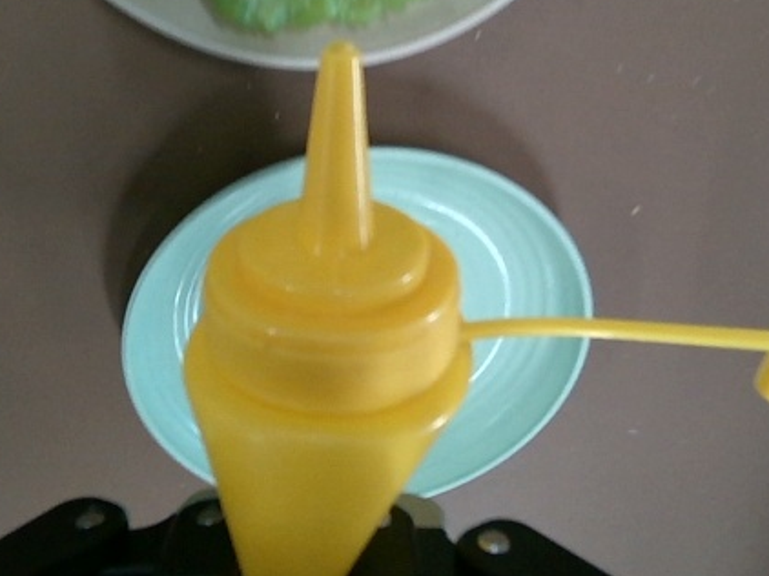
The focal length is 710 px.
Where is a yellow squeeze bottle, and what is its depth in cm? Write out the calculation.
Location: (327, 369)
Opposite edges: (204, 287), (447, 422)
Span in the image = sqrt((447 - 204)^2 + (422 - 287)^2) = 278 px
Actual span: about 4.1 cm
Distance from the camera = focal length * actual span / span in the image = 710 * 4.1 / 278 = 10.5 cm
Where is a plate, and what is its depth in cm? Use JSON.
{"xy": [520, 265], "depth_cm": 30.8}
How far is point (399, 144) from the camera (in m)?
0.281
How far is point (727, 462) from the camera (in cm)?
41.8
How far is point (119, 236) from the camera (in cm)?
28.5
